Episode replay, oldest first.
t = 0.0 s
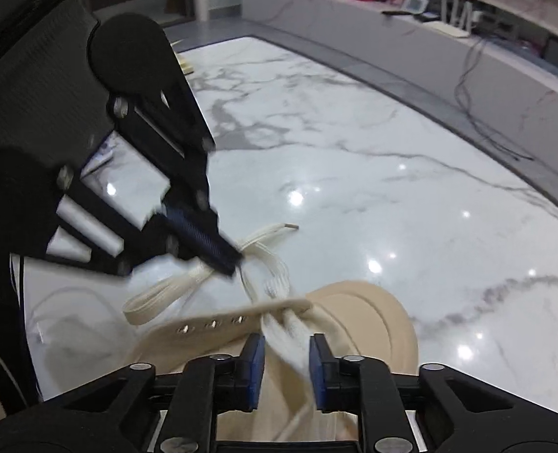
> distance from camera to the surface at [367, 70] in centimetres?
About 170.7cm.
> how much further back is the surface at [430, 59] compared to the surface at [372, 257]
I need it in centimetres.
Approximately 111.3cm.
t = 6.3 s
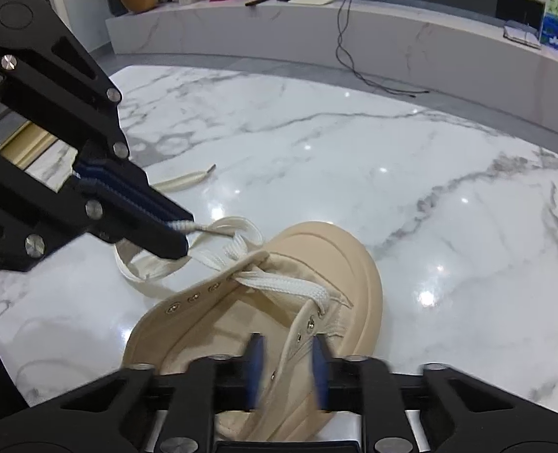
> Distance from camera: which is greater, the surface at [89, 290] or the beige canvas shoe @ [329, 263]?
The surface at [89, 290] is the farther one.
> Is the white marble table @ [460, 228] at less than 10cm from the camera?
no
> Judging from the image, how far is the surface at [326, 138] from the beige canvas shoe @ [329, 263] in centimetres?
It's about 25.1cm.
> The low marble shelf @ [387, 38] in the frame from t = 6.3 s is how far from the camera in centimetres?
135.9cm, roughly.
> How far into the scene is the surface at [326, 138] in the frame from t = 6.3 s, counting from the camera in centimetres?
Around 44.7cm.
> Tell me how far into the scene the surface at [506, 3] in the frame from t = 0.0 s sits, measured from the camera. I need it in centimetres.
Depth: 118.4cm.
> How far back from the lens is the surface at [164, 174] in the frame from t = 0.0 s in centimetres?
Maybe 17.1cm.
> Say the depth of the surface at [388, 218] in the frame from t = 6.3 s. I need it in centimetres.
Looks like 34.2cm.
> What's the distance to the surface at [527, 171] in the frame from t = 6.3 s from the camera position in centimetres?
37.7cm.
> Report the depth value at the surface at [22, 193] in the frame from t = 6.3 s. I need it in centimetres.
I'd estimate 9.8cm.
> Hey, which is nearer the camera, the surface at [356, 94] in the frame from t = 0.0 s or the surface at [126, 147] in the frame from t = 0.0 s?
The closer one is the surface at [126, 147] in the frame from t = 0.0 s.
